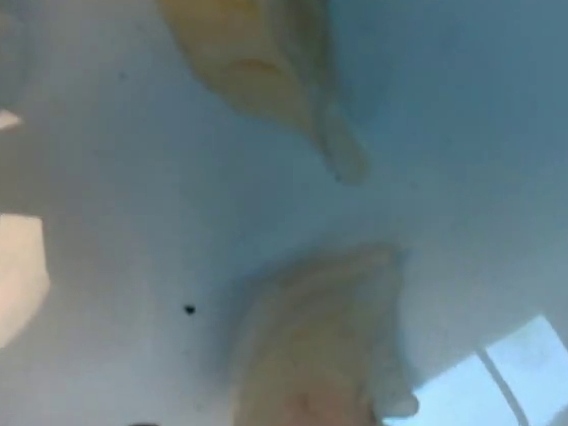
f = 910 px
(1) Does the gap between the lens and the beige dumpling at (247,12) exceed 4 centimetres? (Y/N)
Solution: Y
(2) Could you figure out which of the pinkish dumpling at (312,408) and the spot at (236,27) is farther away?
Solution: pinkish dumpling at (312,408)
(3) how far away is the spot at (151,289) from the camera in this shot
I need it in cm. A rough figure will do.
Solution: 13
(4) Where along the depth axis is the spot at (228,168), counting from the camera in cm? A rough figure will do.
Solution: 13
(5) Estimate the true distance between the pinkish dumpling at (312,408) and the spot at (316,37). I need it in cm. A rough figure will do.
Solution: 6
